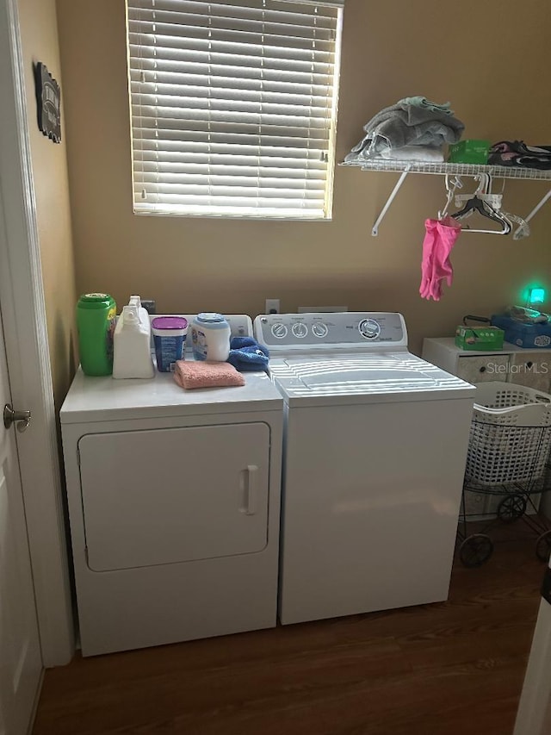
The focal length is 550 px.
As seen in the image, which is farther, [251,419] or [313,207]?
[313,207]

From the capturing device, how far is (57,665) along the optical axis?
1.83 metres

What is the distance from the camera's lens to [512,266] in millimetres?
2721

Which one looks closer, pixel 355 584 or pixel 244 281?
pixel 355 584

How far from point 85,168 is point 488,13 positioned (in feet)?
5.98

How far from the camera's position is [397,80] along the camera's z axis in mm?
2342

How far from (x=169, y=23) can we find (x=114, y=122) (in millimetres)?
429

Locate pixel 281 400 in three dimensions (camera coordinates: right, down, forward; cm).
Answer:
(2, 11, 178)

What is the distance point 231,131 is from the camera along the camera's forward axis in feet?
7.52

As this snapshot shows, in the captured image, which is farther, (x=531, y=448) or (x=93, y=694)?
(x=531, y=448)

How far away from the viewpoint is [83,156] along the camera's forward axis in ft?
7.08

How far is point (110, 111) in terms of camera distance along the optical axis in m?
2.14

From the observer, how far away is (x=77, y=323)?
75.0 inches

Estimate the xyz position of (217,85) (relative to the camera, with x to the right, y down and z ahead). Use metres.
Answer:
(-0.23, -1.14, 2.22)

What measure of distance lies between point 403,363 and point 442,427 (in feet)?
1.23

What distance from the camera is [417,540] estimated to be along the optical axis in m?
2.05

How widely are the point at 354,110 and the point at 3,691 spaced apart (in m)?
2.36

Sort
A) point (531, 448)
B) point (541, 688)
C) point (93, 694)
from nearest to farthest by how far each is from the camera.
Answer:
point (541, 688), point (93, 694), point (531, 448)

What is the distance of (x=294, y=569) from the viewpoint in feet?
6.43

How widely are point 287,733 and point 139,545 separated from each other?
0.72 m

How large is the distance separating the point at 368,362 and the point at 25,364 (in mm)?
1275

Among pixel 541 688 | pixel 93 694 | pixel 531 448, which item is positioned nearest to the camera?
pixel 541 688

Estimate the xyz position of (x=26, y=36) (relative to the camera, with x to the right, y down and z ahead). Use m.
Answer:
(-0.68, -0.91, 1.51)
